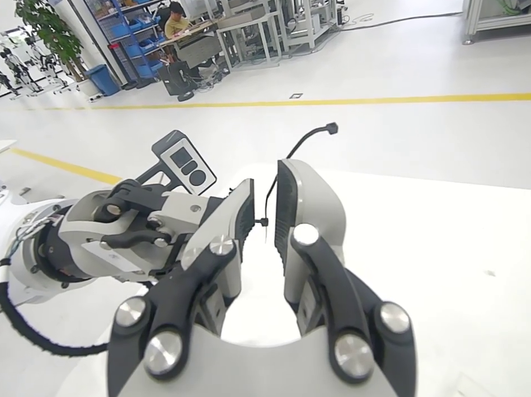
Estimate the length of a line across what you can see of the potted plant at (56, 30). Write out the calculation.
Actual size: about 53.0 cm
Edges: (43, 42), (65, 22)
Size in the image = sqrt((65 - 43)^2 + (42 - 22)^2) = 30 px
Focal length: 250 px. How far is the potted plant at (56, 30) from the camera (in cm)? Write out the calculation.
Depth = focal length * actual size / size in the image = 250 * 53.0 / 30 = 441.7 cm
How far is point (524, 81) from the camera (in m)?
1.75
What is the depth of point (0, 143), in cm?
214.1
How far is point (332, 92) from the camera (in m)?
2.49
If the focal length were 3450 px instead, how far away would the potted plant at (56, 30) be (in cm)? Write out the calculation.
Depth = focal length * actual size / size in the image = 3450 * 53.0 / 30 = 6095.0 cm
